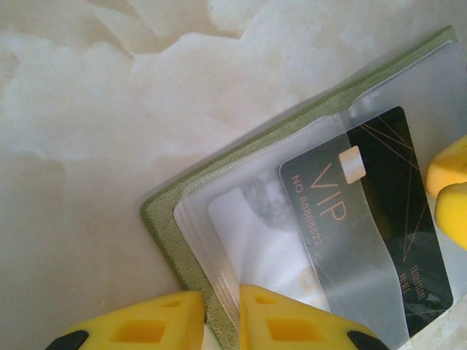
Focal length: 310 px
distance left right from fingers to the black VIP card seen at (357, 183)? Report lengths in cm.
=> right 5.4cm
2.1cm forward along the gripper axis — would that still leave it short of the black VIP card seen at (357, 183)?
=> yes
Find the gripper-frame vertical offset from the pointing axis to the black VIP card seen at (357, 183). Report lengths in cm.
=> up 2.3cm
